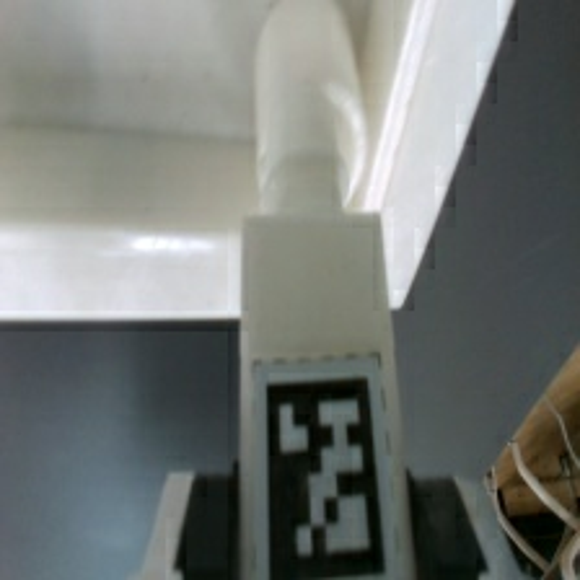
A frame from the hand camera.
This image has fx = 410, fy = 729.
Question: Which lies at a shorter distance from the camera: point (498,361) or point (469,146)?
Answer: Point (469,146).

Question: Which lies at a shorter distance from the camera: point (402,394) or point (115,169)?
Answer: Point (115,169).

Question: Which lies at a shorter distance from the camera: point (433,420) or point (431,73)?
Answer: Point (431,73).

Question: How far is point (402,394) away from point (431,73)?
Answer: Roughly 16.6 centimetres.

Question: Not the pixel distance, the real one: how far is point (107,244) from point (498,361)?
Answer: Roughly 22.6 centimetres.

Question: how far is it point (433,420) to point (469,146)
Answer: Roughly 14.4 centimetres.

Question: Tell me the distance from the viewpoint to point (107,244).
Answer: Roughly 13.2 centimetres.

